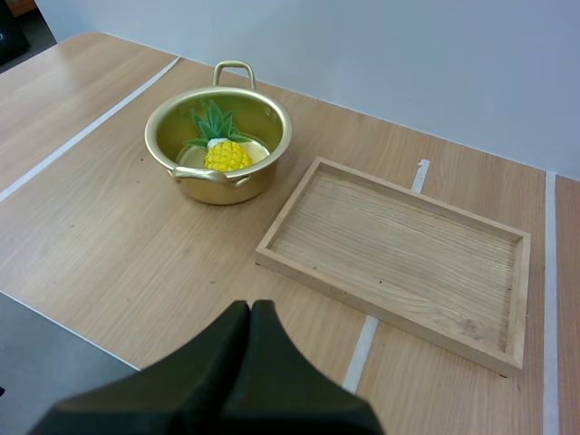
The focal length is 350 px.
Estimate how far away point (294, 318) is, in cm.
34.1
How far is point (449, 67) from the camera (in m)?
0.443
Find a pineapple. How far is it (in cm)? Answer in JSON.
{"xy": [227, 156], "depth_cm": 39.1}
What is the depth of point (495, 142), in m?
0.487
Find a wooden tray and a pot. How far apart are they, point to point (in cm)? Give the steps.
Wooden tray: at (436, 269), depth ~ 37.1 cm
Pot: at (260, 117), depth ~ 45.5 cm
Gap across the image ~ 26.9 cm
Depth gap = 45.5 - 37.1 = 8.4 cm
Total distance = sqrt(gap across the image**2 + depth gap**2) = sqrt(26.9**2 + 8.4**2) = 28.2 cm
